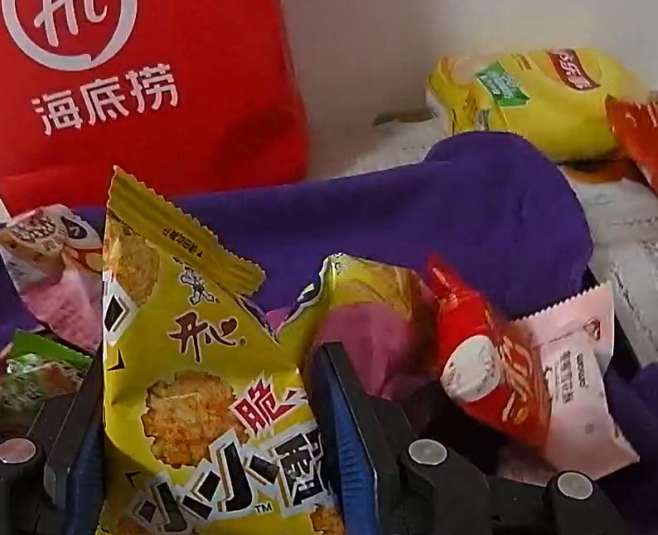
- true distance the spot at <457, 94> to the spot at <464, 505>: 30.1 cm
- Euclidean distance the spot at <163, 466> to the spot at <37, 74>: 26.8 cm
- true distance the spot at <291, 240> to the spot at <206, 164>: 8.2 cm
- the spot at <457, 94> camera range: 32.4 cm
- the spot at <163, 466> vs the spot at <291, 240> closest: the spot at <163, 466>
- the spot at <206, 164> range from camera: 30.4 cm
- the spot at <37, 74> vs the spot at <464, 505> depth delta: 18.0 cm
- distance from camera to the spot at <333, 98>: 39.9 cm
